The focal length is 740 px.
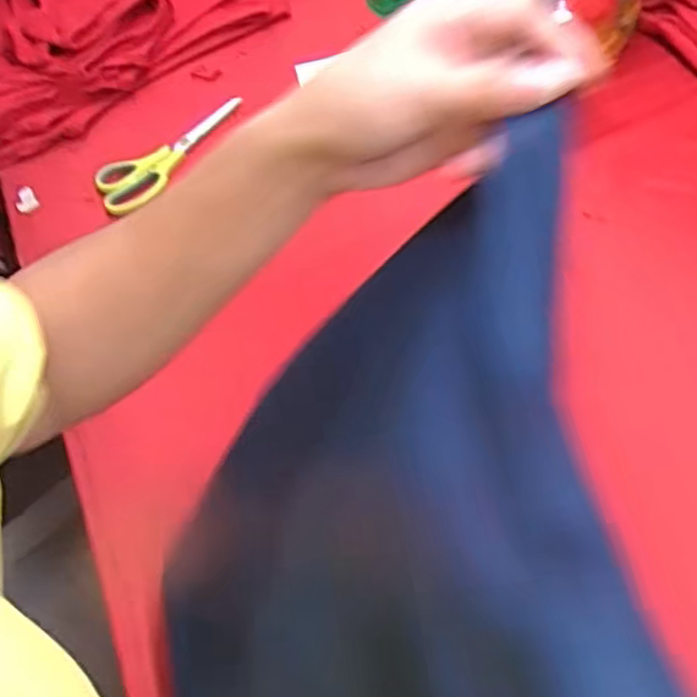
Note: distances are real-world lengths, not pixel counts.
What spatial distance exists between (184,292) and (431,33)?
17.0 centimetres

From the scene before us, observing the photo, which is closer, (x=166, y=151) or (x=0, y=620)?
(x=0, y=620)

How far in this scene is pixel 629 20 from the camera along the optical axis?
741mm

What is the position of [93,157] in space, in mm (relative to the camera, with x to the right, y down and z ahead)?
(-266, -199, 775)

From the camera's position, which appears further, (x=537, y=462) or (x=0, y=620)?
(x=0, y=620)

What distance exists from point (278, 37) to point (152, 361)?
1.870 ft

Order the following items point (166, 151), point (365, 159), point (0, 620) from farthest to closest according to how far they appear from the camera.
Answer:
1. point (166, 151)
2. point (365, 159)
3. point (0, 620)

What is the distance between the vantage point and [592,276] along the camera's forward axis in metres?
0.615

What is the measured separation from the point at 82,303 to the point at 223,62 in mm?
535

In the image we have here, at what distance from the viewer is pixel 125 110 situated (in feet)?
2.664

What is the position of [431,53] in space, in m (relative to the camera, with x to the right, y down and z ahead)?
(0.035, -0.124, 0.313)

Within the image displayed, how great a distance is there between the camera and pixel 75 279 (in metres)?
0.381

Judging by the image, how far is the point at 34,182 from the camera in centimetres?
76.0

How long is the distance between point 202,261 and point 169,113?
52.0 centimetres

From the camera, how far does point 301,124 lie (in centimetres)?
32.4

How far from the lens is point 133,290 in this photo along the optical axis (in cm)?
37.8

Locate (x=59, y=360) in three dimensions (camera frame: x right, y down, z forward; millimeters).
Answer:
(-154, 6, 396)

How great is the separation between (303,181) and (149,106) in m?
0.561

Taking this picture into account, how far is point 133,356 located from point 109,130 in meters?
0.485

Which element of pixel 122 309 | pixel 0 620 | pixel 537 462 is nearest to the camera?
pixel 537 462

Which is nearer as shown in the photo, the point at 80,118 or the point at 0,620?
the point at 0,620

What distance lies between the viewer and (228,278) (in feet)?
1.222

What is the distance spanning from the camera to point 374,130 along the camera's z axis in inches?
12.47
